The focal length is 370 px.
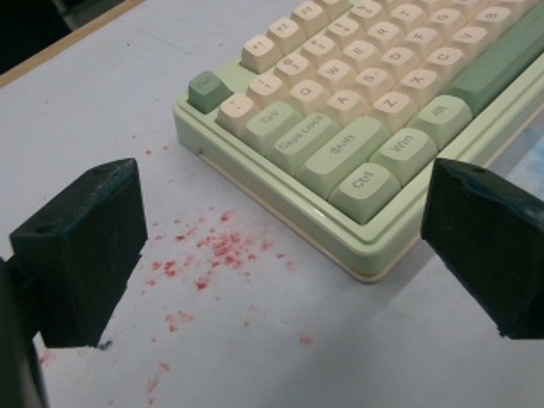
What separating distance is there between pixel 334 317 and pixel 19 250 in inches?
4.19

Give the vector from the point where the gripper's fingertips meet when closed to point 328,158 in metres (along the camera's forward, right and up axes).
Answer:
(0.041, 0.020, 0.014)

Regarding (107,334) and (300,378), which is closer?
(300,378)

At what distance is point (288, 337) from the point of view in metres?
0.139

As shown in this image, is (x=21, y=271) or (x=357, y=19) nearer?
(x=21, y=271)

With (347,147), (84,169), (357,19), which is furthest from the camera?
(84,169)

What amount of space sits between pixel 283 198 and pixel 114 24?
1.106ft

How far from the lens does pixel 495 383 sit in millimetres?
115

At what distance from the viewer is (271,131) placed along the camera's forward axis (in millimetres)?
166

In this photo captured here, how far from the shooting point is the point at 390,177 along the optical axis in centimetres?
13.8

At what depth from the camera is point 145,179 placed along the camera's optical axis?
216mm

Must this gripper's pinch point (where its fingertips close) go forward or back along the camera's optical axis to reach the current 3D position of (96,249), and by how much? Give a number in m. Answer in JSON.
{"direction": "back", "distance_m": 0.031}

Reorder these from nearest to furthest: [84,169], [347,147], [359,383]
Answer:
[359,383], [347,147], [84,169]

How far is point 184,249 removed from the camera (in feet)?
0.580

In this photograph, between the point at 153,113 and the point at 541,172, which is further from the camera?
the point at 153,113

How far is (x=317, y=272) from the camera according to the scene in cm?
15.3

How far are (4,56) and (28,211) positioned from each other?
158.1cm

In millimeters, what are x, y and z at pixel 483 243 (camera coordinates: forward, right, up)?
(81, 46, -9)

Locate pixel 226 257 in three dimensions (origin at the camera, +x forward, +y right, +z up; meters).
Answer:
(0.168, -0.021, -0.024)

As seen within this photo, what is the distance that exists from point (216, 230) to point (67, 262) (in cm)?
11.2

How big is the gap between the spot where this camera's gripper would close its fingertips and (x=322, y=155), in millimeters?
48

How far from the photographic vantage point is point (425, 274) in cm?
14.1

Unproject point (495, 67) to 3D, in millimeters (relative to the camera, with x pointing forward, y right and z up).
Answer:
(160, 96, 59)

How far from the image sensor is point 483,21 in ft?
0.583

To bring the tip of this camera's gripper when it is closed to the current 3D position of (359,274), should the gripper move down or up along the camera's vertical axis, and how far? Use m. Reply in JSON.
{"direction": "down", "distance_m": 0.031}

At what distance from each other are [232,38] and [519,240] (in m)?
0.277

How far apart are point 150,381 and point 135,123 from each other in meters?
0.177
